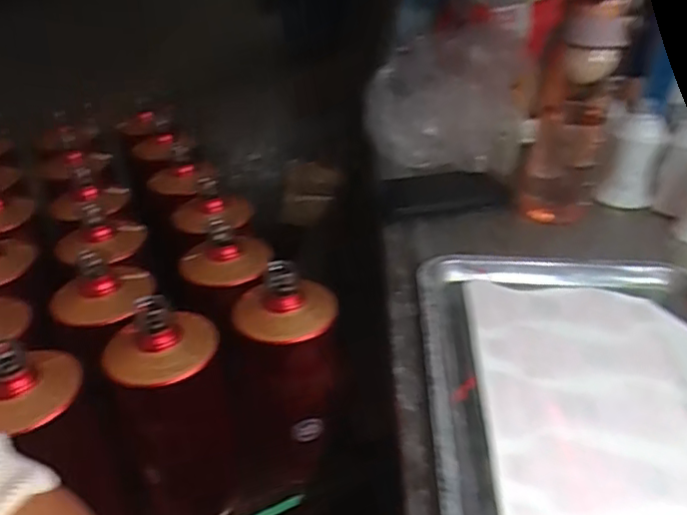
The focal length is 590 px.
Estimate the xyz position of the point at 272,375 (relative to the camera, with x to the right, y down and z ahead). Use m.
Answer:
(-0.054, 0.089, 0.440)

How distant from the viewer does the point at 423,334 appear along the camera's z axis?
1.519 ft

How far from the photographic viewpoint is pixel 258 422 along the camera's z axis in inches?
18.33

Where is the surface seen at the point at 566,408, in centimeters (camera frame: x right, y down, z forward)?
(16.1, 10.9, 42.3)

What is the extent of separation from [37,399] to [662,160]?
66.7cm

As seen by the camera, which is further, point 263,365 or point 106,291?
point 106,291

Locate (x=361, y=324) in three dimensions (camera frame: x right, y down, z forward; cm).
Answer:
(1.4, 5.2, 45.5)

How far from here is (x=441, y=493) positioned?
345 mm

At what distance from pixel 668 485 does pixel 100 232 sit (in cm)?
49.9

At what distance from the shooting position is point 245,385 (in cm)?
43.6

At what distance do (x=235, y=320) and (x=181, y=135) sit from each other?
0.365 metres

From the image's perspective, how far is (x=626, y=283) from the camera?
54.1cm

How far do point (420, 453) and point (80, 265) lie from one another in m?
0.340

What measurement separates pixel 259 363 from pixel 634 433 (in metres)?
0.266

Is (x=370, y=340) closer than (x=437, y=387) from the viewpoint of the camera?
No

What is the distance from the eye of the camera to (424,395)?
419mm

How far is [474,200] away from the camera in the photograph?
2.150 ft

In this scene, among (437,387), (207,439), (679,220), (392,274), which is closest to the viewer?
(437,387)

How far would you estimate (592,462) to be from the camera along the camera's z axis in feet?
1.268

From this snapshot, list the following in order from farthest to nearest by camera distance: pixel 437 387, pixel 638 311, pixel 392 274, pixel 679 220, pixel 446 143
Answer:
pixel 446 143
pixel 679 220
pixel 392 274
pixel 638 311
pixel 437 387

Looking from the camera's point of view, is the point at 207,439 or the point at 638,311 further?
the point at 638,311

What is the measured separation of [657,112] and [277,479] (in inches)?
22.55

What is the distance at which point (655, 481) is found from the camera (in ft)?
1.225
